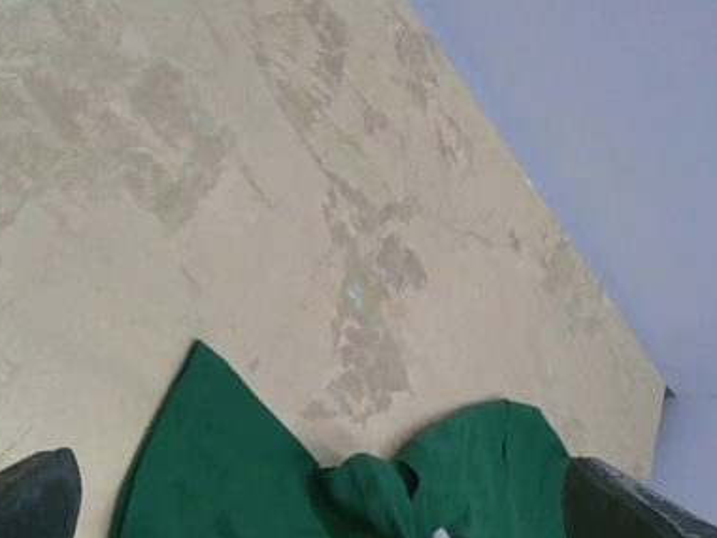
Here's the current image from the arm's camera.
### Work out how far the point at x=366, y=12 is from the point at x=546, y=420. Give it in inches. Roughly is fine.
16in or so.

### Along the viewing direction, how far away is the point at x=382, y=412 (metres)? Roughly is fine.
Depth: 0.59m.

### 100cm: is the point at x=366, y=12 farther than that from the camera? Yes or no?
no

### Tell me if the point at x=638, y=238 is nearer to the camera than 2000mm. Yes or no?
yes

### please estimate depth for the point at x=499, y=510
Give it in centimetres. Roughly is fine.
Looks like 69cm.

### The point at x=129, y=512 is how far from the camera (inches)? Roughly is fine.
It's roughly 16in from the lens.

